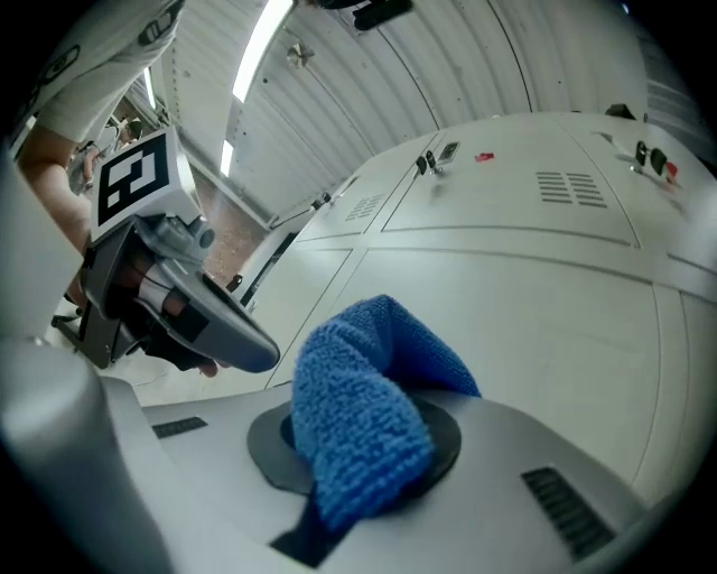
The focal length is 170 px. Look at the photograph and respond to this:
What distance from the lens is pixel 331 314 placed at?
17.5 cm

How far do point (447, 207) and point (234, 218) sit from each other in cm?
469.0

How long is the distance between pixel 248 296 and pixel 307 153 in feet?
9.665

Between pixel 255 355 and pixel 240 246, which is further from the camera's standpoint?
pixel 240 246

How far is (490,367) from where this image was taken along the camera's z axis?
7.4cm

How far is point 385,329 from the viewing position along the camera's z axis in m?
0.072

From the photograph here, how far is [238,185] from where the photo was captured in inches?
125.50

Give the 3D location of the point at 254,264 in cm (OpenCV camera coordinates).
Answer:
(-227.2, -48.3, 331.5)

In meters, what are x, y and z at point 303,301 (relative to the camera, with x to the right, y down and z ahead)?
(-0.078, 0.020, 0.225)

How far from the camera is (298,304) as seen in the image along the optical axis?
227mm

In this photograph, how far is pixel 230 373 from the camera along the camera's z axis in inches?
9.60

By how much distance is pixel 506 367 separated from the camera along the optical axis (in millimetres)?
69

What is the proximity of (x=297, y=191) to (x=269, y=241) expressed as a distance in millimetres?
1451

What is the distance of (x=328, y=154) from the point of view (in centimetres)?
173.7

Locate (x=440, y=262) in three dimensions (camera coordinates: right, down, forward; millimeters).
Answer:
(68, -20, 133)

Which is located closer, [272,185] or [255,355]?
[255,355]

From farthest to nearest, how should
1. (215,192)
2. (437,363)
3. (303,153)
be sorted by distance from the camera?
(215,192) > (303,153) > (437,363)

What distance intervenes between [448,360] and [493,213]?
5.51 inches

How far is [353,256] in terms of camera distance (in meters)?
0.215

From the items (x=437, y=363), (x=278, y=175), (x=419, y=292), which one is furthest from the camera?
(x=278, y=175)

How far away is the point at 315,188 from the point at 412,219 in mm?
2792

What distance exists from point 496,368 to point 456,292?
57mm
